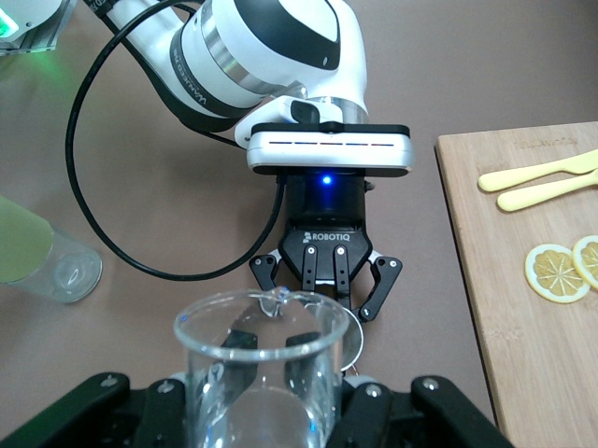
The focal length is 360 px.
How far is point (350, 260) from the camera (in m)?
0.297
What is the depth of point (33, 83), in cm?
60.4
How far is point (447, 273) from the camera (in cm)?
38.3
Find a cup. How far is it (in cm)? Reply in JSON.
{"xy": [285, 335], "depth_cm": 15.6}
